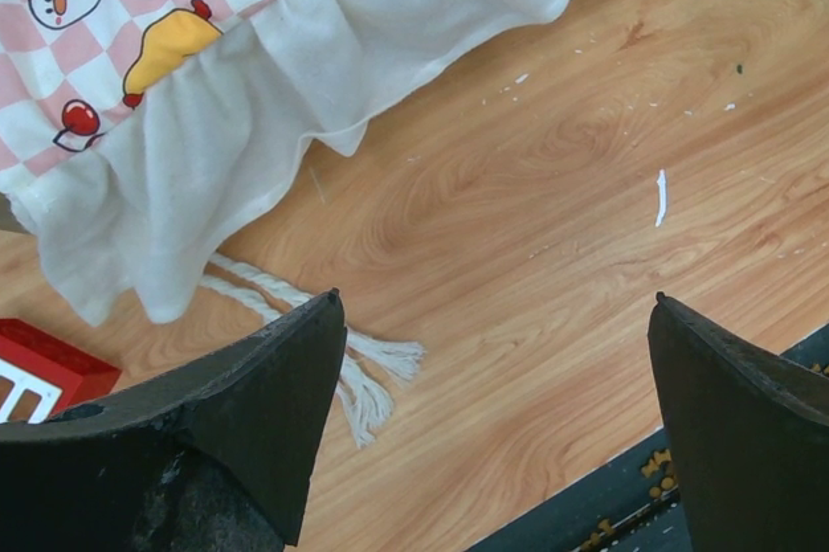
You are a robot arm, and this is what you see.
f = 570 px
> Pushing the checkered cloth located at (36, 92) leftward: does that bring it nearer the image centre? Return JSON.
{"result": "no"}
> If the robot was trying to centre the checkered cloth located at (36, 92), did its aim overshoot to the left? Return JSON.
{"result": "no"}
